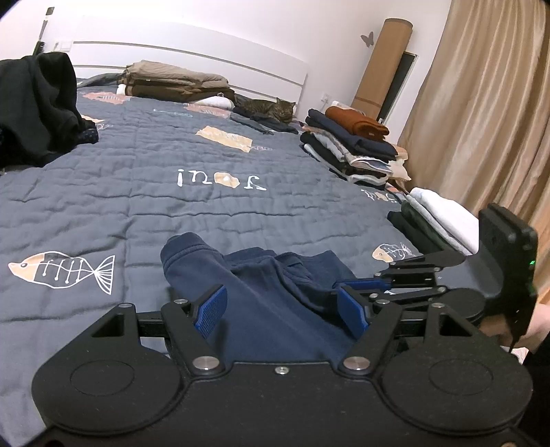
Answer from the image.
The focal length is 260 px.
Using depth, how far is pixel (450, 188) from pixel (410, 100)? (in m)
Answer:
0.79
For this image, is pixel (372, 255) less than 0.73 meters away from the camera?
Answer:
Yes.
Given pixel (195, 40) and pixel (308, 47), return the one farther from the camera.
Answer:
pixel (308, 47)
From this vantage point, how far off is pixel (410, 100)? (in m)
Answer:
1.66
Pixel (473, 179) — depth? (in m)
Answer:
1.24
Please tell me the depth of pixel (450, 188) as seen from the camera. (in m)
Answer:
1.39
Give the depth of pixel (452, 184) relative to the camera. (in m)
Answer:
1.37
